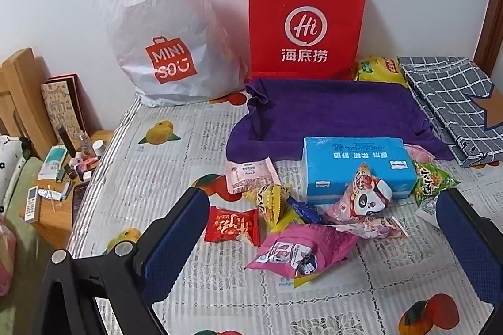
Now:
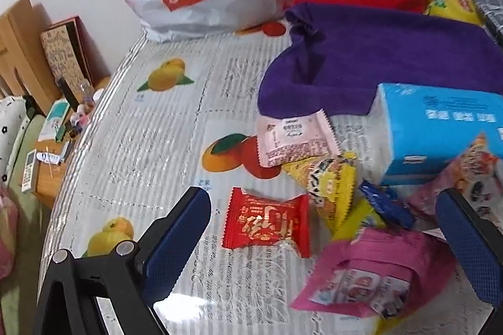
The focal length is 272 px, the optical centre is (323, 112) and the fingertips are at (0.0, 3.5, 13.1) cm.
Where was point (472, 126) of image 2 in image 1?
[367, 161]
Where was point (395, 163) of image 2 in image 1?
[310, 187]
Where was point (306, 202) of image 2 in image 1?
[256, 213]
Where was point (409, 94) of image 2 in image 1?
[322, 143]
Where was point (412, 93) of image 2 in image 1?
[325, 142]
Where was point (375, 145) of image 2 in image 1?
[303, 179]
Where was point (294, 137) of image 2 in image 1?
[249, 174]
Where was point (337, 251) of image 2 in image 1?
[273, 237]
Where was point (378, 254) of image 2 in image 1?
[294, 233]
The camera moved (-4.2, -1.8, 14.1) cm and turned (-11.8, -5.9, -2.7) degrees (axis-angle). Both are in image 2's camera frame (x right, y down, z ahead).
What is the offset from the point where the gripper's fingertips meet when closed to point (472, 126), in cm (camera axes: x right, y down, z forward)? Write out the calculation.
Same point in image 1: (367, 161)
Lens distortion: too large to triangulate
Depth ≈ 22.7 cm
Right of the camera ≈ 14.0 cm
Down from the camera ≈ 1.3 cm
From the fingertips = (right, down, depth) - fingertips = (14.0, 1.3, 22.7) - (0.0, 3.5, 13.1) = (14.0, -2.2, 9.6) cm
Would the fingertips close on that exact spot? no
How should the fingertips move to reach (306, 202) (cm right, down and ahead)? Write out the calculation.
Same point in image 1: (256, 213)
Lens distortion: too large to triangulate
Depth ≈ 21.8 cm
Right of the camera ≈ -1.4 cm
Down from the camera ≈ 7.5 cm
From the fingertips = (right, down, depth) - fingertips = (-1.4, 7.5, 21.8) - (0.0, 3.5, 13.1) = (-1.4, 4.0, 8.7) cm
Would the fingertips close on that exact spot? no
